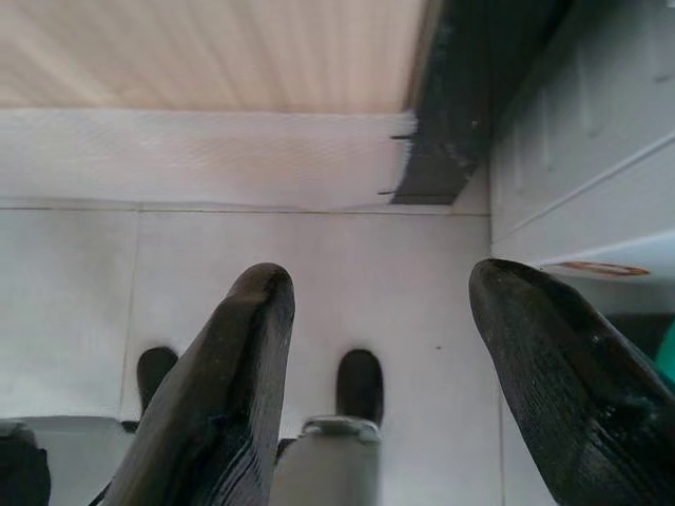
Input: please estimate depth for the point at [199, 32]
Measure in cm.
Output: Roughly 26.9cm from the viewpoint.
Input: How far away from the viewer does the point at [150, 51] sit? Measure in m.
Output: That's 0.290m.
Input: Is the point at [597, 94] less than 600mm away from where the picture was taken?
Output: yes
